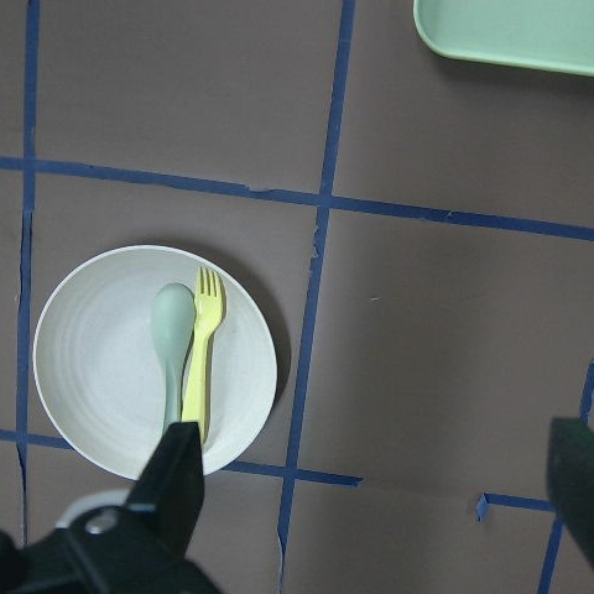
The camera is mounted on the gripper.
How far across, left or right, is the fork from the jaws?

left by 0.116 meters

How much does the wrist need to advance for the fingertips to be even with the fork?

around 0.308 meters

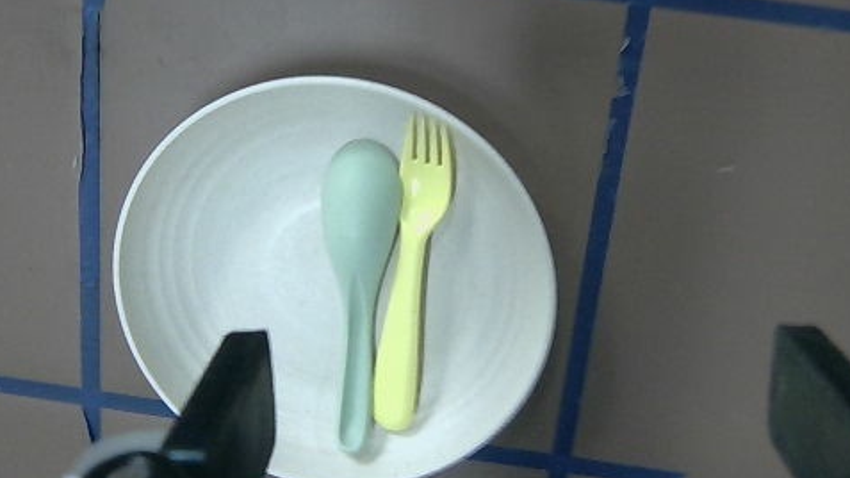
How far across, left or right, is the plate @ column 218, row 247 from the jaws?

left by 0.131 meters

How much does the wrist need to advance for the fingertips to be even with the fork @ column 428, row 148?

around 0.214 meters

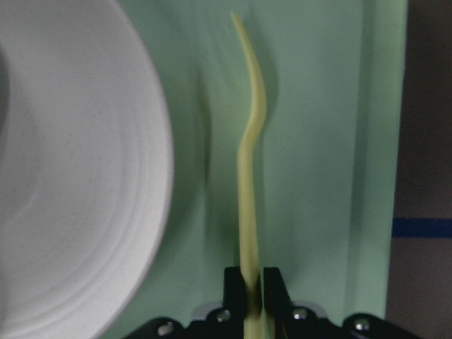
How far across, left or right, is the plate @ column 87, row 144 from the jaws?

left by 0.079 meters

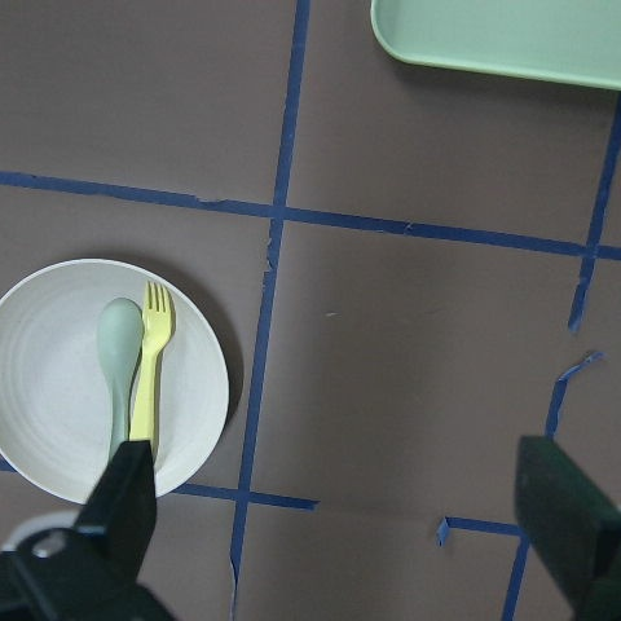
How far across, left or right, is the fork from the jaws?

left by 0.121 meters

